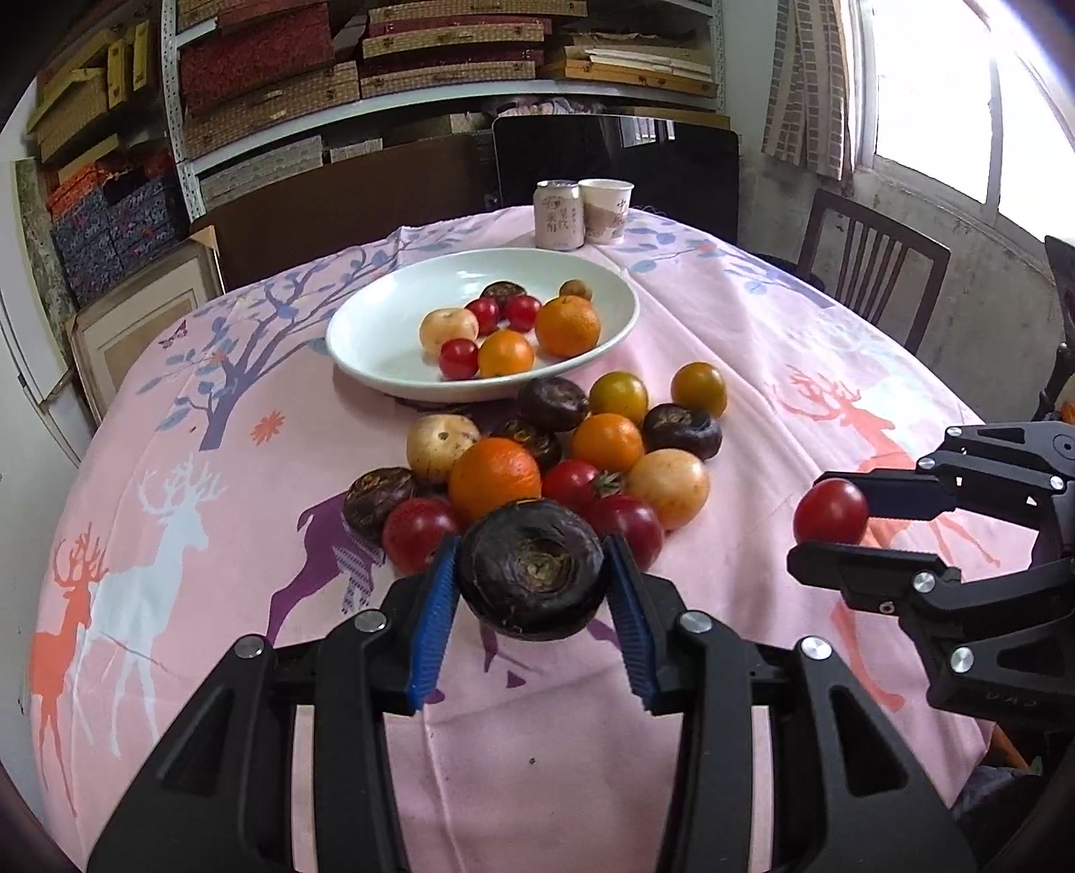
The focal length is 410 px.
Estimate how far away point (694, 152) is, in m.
1.114
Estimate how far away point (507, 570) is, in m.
0.105
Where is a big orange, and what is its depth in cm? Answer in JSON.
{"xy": [494, 474], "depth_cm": 18.3}
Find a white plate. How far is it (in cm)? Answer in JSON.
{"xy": [371, 338], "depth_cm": 32.7}
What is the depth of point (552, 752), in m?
0.126
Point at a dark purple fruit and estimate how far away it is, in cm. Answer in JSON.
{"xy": [531, 559], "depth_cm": 10.8}
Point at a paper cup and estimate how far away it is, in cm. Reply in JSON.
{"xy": [606, 198], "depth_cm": 45.4}
